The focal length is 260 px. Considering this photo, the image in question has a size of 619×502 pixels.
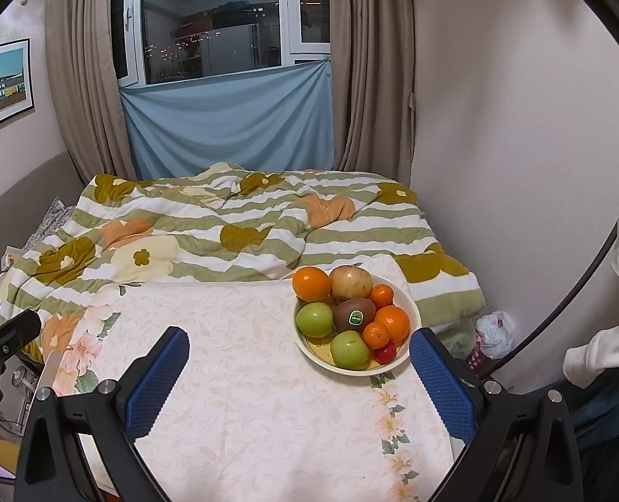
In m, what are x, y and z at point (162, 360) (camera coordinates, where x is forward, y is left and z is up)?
(0.079, 0.053, -0.040)

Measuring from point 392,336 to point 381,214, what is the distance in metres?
0.72

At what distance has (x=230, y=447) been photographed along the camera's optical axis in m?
0.25

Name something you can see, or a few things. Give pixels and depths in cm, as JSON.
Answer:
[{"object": "bed", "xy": [233, 229], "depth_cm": 86.5}, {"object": "pale floral cloth", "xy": [279, 447], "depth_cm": 25.3}]

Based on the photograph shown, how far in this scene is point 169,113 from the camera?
128.8 centimetres

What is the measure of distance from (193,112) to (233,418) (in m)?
1.59

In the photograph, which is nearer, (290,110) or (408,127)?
(408,127)

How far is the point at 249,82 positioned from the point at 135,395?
5.206 feet

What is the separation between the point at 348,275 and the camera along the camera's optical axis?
0.39 meters

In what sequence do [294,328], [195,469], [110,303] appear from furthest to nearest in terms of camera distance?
[110,303] > [294,328] > [195,469]

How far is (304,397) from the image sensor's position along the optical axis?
31.1cm

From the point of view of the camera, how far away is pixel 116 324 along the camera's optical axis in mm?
387

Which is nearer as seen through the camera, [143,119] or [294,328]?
[294,328]

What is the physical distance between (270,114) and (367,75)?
60.6 centimetres

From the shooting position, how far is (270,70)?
4.012 feet

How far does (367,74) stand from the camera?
1.10m

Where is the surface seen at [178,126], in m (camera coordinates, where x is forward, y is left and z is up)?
(1.346, 0.793, 0.775)

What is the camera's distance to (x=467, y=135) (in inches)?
31.92
